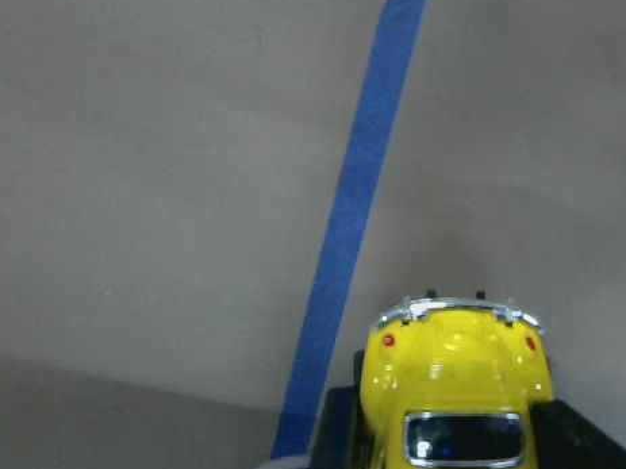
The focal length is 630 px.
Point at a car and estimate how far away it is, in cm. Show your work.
Location: (456, 372)
Edges: (361, 407), (530, 407)
Size in the image = 530 - 361 = 169 px
Actual size: about 3.8 cm
Distance from the camera = focal length * actual size / size in the image = 630 * 3.8 / 169 = 14.2 cm
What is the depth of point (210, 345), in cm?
17.6
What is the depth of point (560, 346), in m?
0.18
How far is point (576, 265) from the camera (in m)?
0.17
